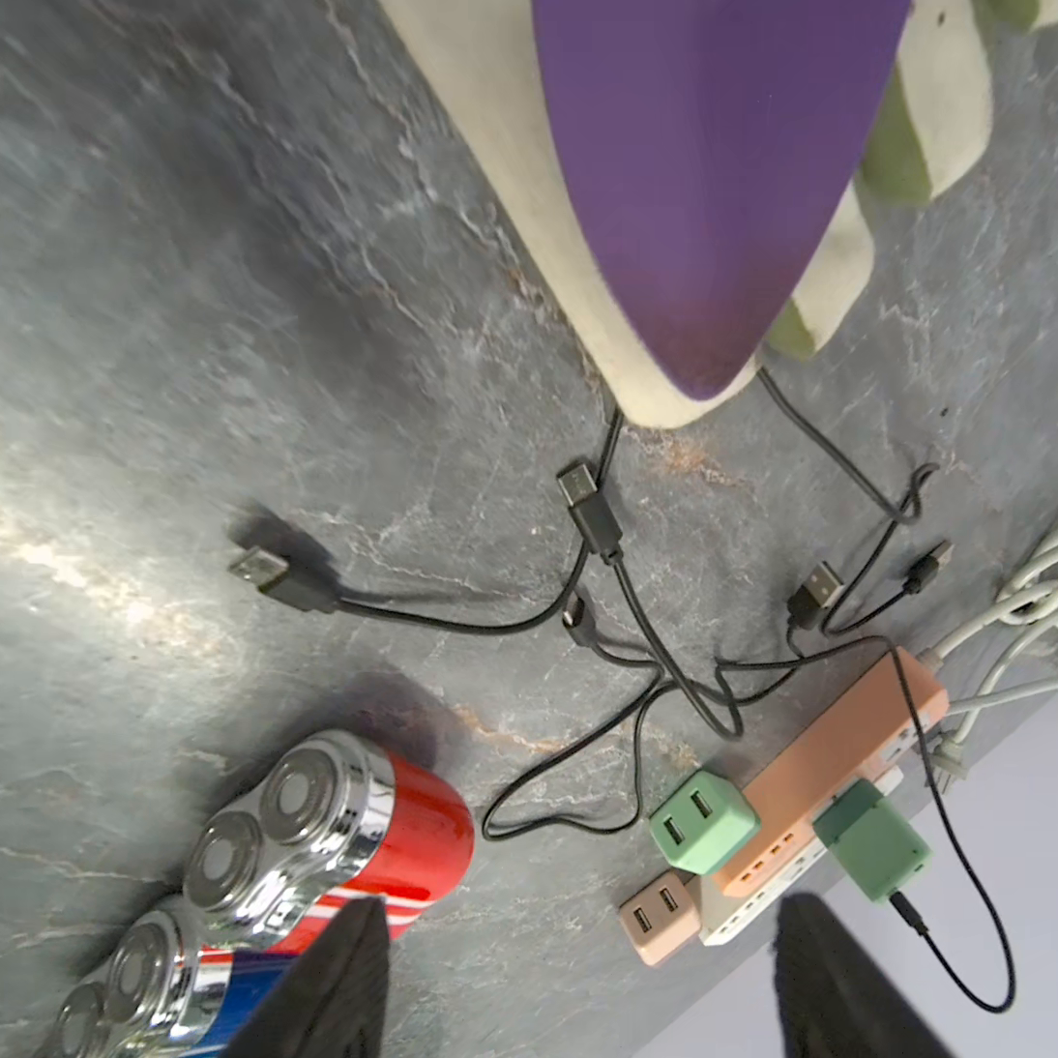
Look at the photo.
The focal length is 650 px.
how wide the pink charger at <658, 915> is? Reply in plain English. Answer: Somewhere near 4.3 cm.
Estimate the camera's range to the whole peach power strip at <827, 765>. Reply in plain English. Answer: It's roughly 35.3 cm from the lens.
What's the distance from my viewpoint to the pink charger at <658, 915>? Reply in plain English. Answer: Depth: 37.0 cm.
